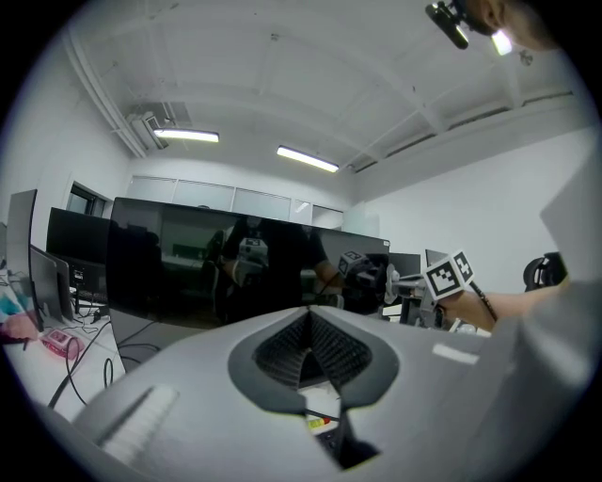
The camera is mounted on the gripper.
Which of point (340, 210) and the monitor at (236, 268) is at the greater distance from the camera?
point (340, 210)
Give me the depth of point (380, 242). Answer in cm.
32.7 centimetres
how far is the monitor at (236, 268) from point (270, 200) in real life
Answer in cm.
273.8 centimetres
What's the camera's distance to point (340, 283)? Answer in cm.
28.0 centimetres
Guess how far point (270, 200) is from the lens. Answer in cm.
277.0 centimetres
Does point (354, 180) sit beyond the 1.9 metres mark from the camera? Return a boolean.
true
